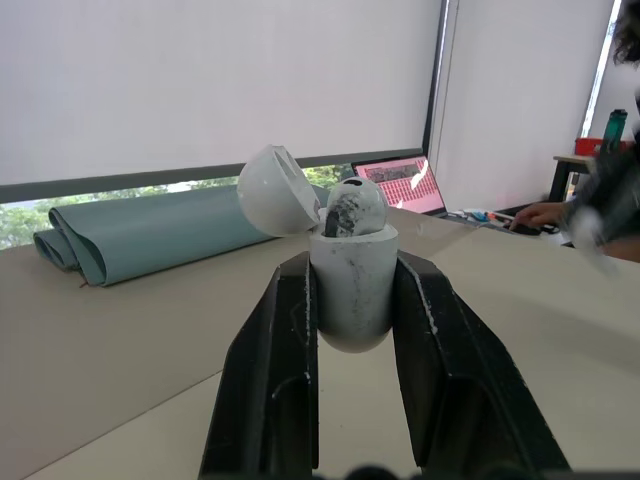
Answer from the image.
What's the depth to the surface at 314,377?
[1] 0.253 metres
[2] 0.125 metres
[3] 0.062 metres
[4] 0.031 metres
[3]

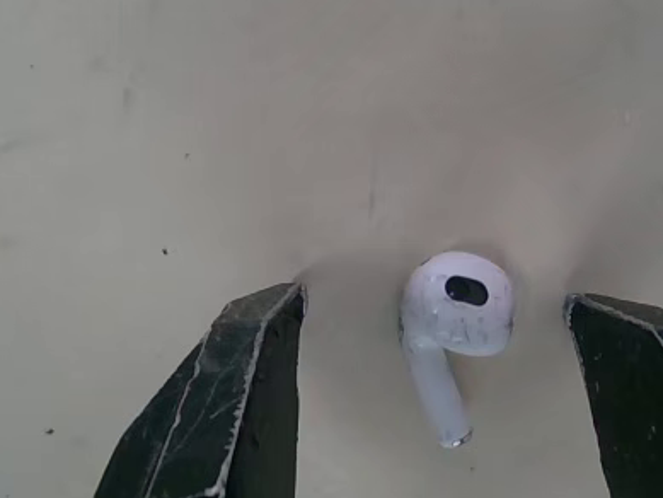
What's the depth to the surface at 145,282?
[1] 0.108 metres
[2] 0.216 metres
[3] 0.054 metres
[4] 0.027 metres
[1]

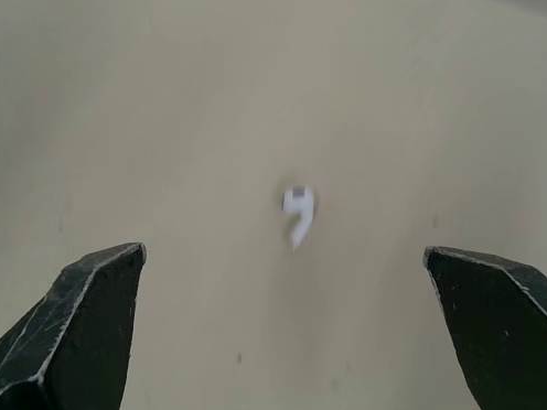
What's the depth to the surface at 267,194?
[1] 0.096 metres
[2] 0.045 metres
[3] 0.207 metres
[3]

